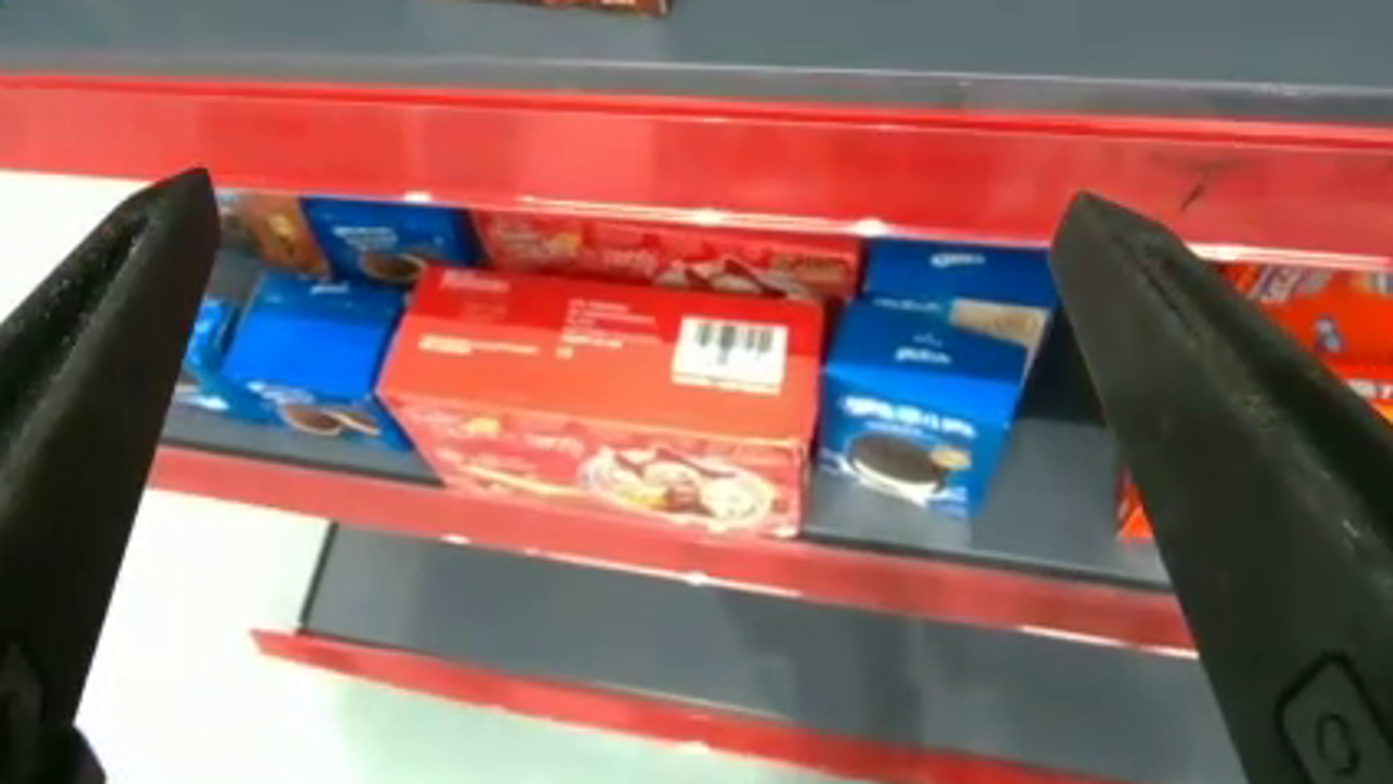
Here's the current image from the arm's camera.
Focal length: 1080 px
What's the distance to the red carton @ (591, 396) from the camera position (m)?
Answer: Depth: 0.582 metres.
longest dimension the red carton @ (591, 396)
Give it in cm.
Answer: I'd put the red carton @ (591, 396) at 23.8 centimetres.
